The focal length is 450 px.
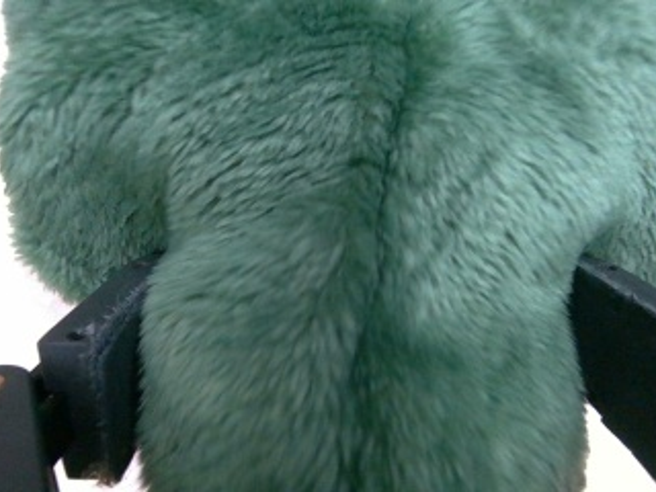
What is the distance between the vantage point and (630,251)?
0.094 metres

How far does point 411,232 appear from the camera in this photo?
0.244 feet

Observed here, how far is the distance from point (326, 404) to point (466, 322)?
2.6 centimetres

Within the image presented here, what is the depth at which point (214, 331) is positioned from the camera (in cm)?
7.2

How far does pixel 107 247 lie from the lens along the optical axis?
0.300ft

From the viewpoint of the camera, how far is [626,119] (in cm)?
8.8

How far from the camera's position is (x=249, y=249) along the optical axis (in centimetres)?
7.5

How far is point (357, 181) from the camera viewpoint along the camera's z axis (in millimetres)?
76

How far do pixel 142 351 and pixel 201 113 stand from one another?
4.3 centimetres

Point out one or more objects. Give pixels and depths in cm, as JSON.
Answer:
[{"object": "plush toy", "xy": [374, 236], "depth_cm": 7.5}]

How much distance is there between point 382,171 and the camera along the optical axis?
0.077m

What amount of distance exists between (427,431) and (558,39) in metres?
0.077

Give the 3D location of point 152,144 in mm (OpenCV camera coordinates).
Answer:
(-33, -19, 83)

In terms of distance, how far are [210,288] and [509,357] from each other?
1.99 inches

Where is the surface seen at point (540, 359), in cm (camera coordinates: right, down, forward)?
(3.6, 1.9, 7.5)
